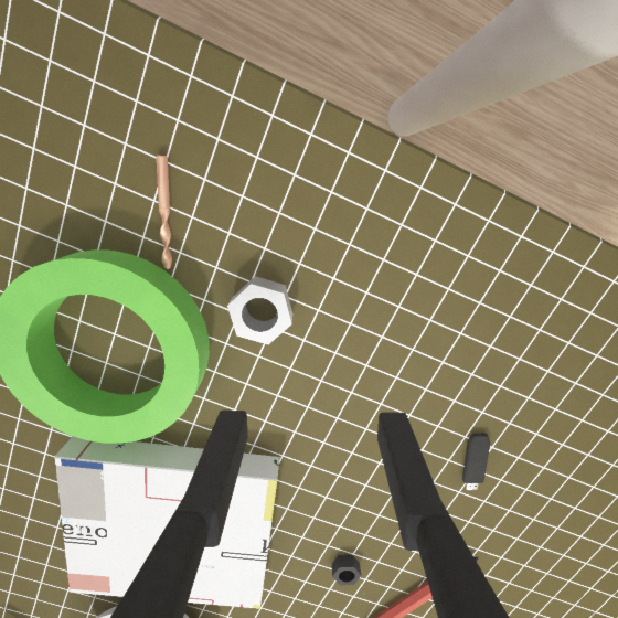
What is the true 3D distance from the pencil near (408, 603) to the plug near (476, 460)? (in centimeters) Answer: approximately 14.3 cm
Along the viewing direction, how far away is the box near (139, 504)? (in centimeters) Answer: approximately 25.0 cm
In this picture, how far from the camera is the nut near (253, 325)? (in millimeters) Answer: approximately 221 mm
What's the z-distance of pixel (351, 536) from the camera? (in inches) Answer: approximately 11.4 in
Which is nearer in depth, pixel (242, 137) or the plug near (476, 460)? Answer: pixel (242, 137)
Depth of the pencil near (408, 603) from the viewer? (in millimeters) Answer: approximately 303 mm
